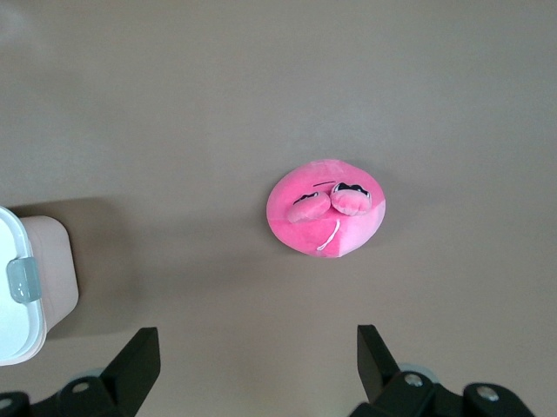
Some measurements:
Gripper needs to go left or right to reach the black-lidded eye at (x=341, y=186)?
right
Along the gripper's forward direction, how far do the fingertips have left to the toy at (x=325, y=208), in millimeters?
284 mm
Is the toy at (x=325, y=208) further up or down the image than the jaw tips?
up
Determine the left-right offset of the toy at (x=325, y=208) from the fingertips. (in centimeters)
right 7.3 cm
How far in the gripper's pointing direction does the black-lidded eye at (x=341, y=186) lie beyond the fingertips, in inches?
11.8 in
